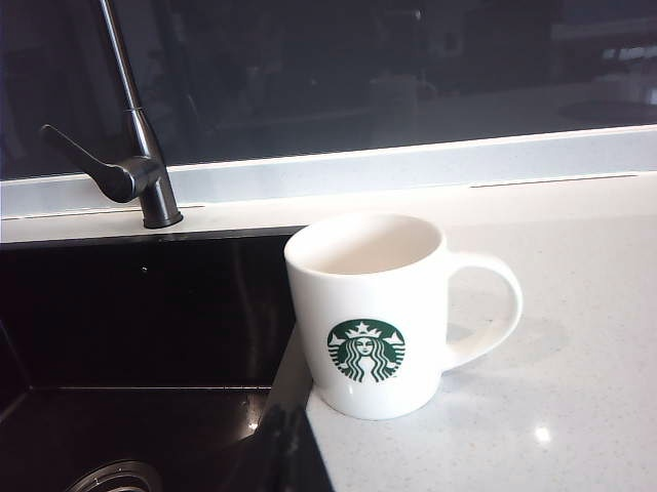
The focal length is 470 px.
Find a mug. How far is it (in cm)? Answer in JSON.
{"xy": [375, 313], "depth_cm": 22.6}
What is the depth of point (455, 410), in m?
0.253
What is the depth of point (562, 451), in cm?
22.2
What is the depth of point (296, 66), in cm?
57.7
